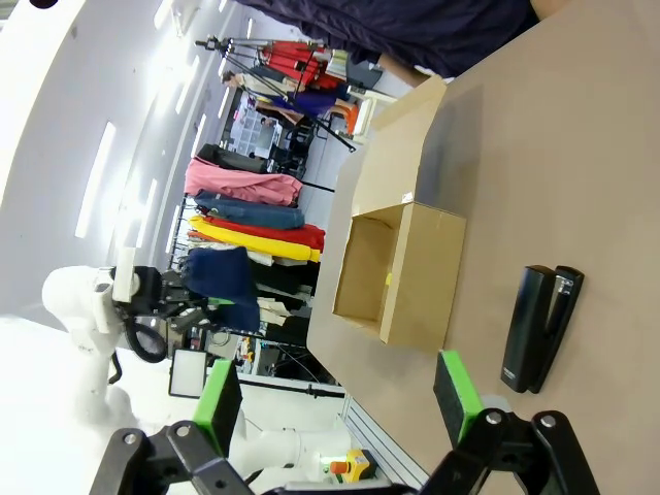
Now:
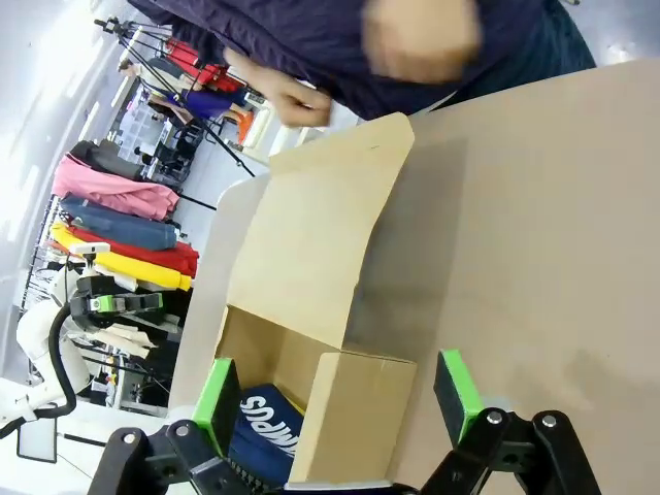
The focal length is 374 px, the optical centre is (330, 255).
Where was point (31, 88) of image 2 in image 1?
[141, 109]
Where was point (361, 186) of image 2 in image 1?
[422, 119]
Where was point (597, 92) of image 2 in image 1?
[543, 35]
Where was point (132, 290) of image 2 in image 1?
[269, 265]
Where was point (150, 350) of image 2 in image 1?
[286, 318]
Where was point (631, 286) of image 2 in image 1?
[563, 134]
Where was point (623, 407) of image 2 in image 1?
[568, 199]
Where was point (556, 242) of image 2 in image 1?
[527, 125]
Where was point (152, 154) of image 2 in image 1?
[267, 156]
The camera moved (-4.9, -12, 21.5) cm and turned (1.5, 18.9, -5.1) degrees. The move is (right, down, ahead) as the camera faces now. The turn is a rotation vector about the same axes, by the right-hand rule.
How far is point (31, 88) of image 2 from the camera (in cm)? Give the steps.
Match in image 1: (141, 109)
Lens distortion: too large to triangulate
Depth ~ 267.9 cm
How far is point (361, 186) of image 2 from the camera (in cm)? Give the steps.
Match in image 1: (422, 119)
Lens distortion: too large to triangulate
Depth ~ 30.7 cm
